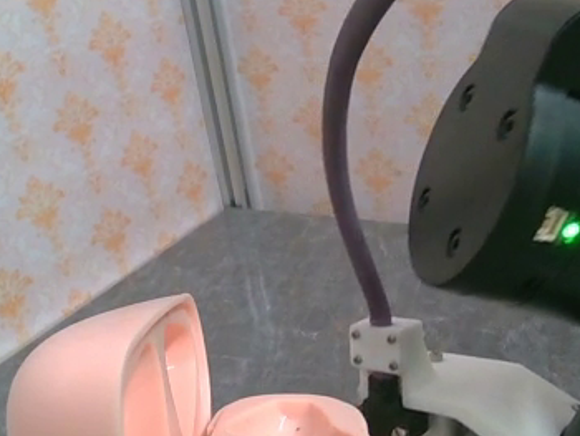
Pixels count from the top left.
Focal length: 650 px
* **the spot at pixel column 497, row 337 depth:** 489 millimetres.
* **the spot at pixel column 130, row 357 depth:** 64 millimetres.
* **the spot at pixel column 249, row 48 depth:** 791 millimetres.
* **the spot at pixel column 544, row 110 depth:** 127 millimetres.
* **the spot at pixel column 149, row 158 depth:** 755 millimetres.
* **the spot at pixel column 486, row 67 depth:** 153 millimetres.
